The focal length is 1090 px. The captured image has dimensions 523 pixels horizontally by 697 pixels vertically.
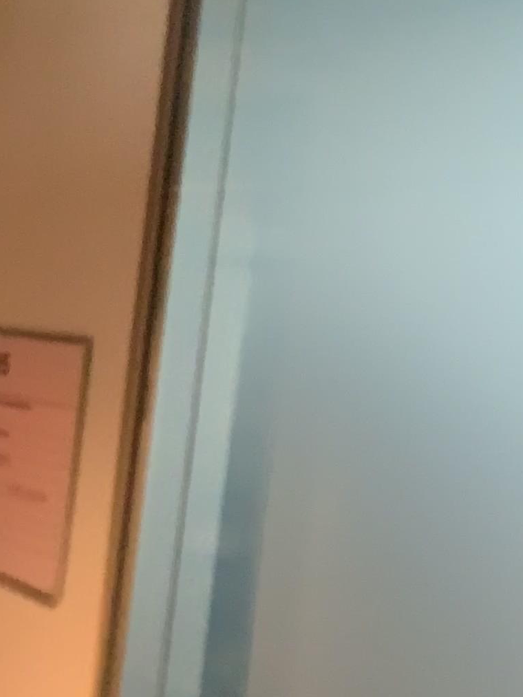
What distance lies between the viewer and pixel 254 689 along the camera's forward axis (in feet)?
2.78

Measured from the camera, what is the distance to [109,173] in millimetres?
861

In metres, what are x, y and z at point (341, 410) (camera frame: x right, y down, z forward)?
(0.06, 0.05, 0.81)

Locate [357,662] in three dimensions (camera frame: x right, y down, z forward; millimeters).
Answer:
(68, 224, 778)

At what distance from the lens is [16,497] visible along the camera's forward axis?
913 millimetres

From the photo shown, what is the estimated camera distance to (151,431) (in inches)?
32.2

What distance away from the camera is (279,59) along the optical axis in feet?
2.87

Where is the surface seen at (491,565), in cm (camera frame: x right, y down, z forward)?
(15, 14, 71)

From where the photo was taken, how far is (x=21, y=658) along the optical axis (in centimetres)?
89

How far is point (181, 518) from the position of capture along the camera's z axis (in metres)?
0.84

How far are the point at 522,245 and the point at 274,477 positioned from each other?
27 cm

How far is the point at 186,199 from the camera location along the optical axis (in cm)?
82

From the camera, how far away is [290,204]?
0.87m

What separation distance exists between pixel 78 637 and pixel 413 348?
34 centimetres
